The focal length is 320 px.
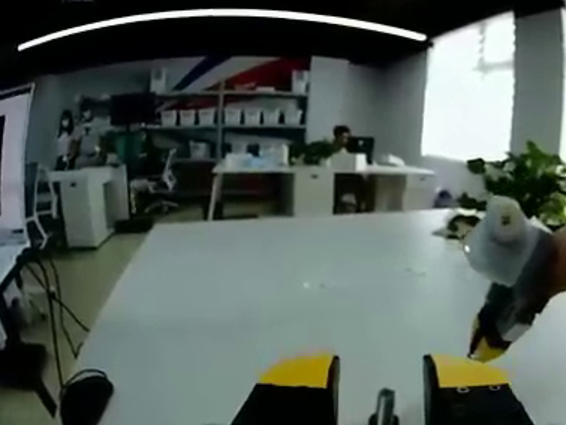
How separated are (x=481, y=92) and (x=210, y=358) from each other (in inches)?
152.88

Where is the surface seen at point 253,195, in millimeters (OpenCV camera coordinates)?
(-476, -272, 5099)

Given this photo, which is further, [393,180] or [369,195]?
[369,195]

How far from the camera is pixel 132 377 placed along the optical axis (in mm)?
389

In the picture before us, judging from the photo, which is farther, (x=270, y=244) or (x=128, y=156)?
(x=128, y=156)

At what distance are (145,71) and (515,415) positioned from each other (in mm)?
6540

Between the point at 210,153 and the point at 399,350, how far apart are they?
5.522 meters

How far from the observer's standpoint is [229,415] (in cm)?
33.4

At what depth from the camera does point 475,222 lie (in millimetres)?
858

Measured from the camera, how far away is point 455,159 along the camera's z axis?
3532mm

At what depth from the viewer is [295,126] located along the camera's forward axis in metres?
5.612

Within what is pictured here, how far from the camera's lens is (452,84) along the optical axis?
3530 millimetres

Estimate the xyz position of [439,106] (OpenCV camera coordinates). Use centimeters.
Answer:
(210.4, -151.0, 384.6)

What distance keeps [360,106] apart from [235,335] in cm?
586.9

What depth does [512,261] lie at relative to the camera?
22.3 centimetres

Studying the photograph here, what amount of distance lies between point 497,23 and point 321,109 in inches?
138.59

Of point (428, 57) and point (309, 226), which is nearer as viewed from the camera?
point (309, 226)

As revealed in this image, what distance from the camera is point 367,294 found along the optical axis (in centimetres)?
63.2

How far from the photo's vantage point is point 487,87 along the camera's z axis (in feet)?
9.503

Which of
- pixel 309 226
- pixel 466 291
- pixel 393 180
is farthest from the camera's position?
pixel 393 180

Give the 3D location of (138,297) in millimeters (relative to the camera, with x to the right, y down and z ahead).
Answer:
(-330, 176, 632)

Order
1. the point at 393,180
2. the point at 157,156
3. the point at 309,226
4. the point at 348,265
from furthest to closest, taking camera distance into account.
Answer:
the point at 157,156, the point at 393,180, the point at 309,226, the point at 348,265

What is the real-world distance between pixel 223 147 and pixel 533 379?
18.605ft
